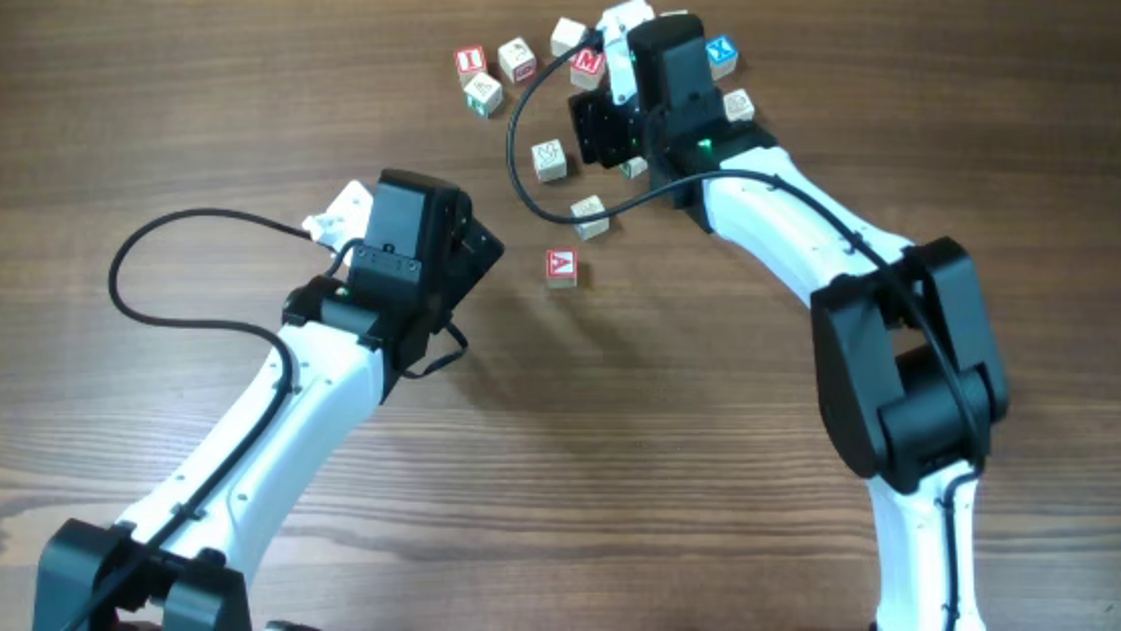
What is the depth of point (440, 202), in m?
0.64
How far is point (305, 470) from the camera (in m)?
0.52
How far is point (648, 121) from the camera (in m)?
0.79
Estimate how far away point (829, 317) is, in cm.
51.7
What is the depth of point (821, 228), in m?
0.58
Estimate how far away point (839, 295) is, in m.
0.52
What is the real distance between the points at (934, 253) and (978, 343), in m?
0.06
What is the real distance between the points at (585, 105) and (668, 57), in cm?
15.0
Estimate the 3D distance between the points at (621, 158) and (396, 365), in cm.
35.5
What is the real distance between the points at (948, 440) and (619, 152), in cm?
43.0
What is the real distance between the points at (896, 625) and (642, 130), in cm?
45.0
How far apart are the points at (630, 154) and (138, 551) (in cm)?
57.2
